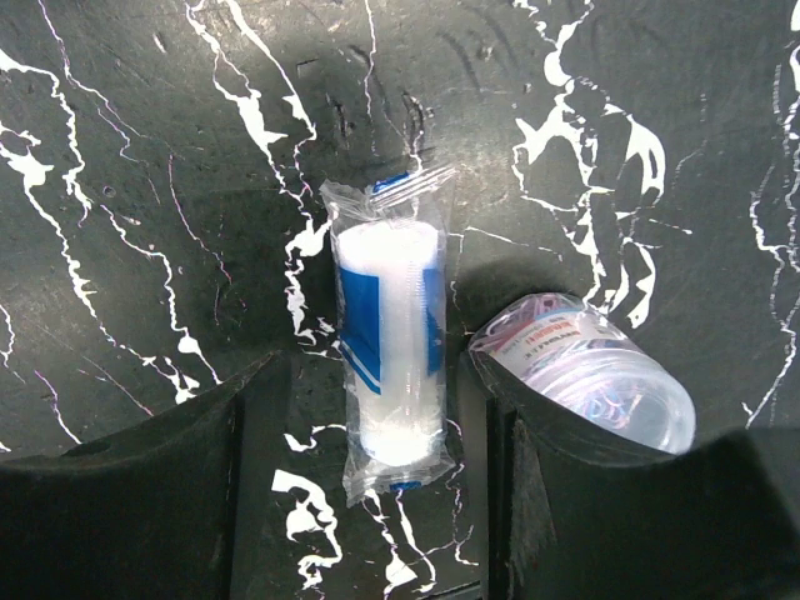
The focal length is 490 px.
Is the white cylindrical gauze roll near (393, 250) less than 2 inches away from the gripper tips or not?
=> Yes.
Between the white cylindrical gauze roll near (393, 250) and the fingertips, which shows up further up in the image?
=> The white cylindrical gauze roll near (393, 250).
